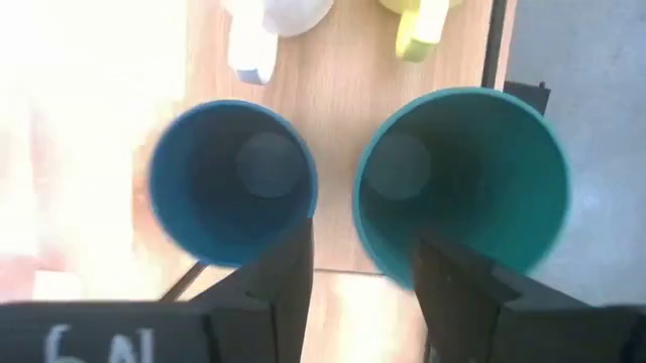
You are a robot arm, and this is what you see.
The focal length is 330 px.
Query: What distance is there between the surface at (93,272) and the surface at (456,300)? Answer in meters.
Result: 0.35 m
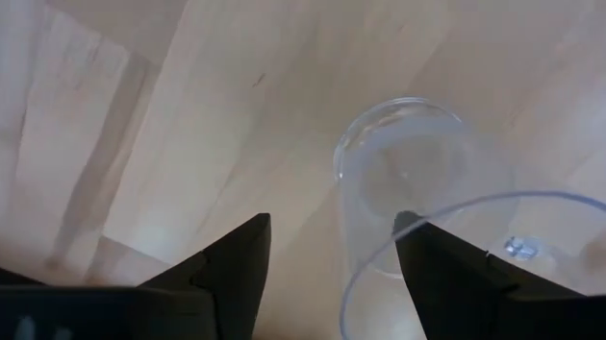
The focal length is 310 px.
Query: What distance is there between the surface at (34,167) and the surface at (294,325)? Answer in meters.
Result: 0.17 m
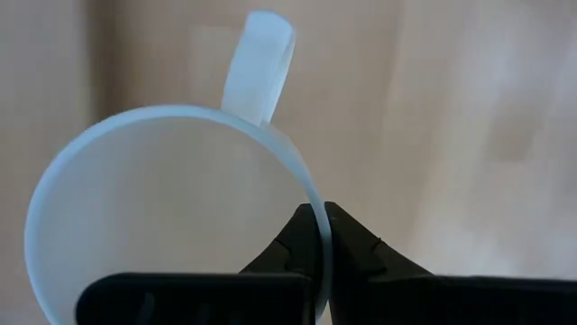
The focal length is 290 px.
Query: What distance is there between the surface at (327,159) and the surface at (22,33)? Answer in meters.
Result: 0.20 m
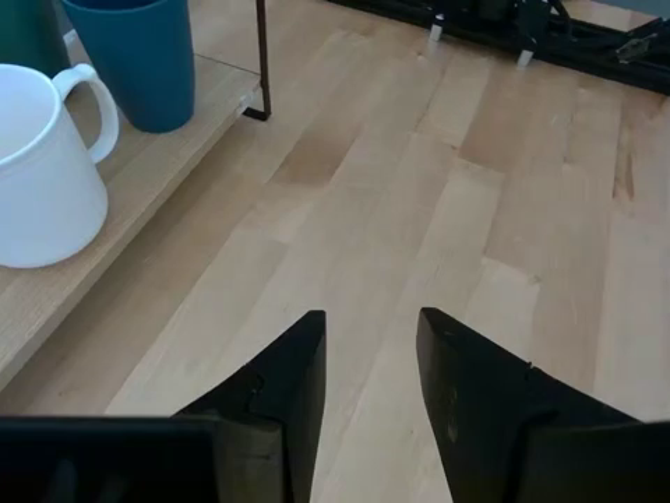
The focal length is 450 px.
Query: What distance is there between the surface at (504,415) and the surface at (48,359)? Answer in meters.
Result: 0.32 m
